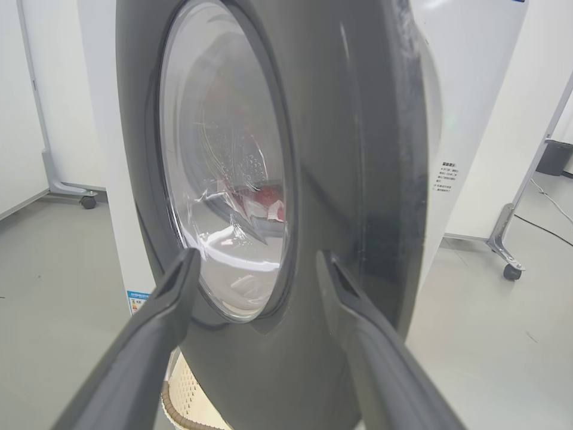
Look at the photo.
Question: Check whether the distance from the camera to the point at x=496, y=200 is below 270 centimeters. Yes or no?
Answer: Yes

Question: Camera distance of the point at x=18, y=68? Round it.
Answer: 89 centimeters

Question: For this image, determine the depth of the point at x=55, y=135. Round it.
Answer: 105 centimeters

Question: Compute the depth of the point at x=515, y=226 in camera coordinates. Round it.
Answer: 160 centimeters

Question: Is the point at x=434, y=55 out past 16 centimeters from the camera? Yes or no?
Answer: Yes

